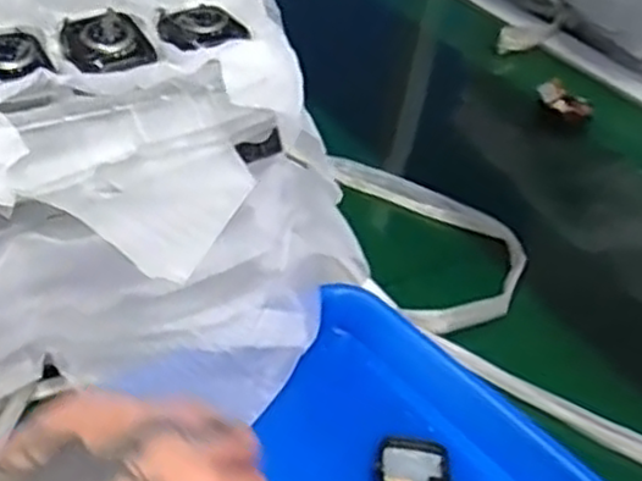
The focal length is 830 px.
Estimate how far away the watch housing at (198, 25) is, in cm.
40.9
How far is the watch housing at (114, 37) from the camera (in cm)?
39.3
